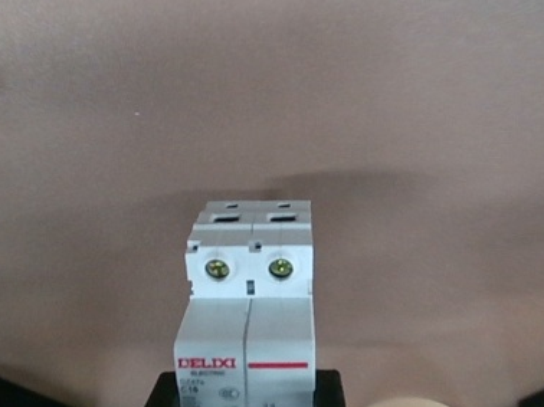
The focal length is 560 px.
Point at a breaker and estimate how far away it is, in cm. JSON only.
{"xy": [245, 340], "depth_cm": 14.3}
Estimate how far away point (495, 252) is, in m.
0.219
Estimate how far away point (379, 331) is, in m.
0.236
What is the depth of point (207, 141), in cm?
21.3
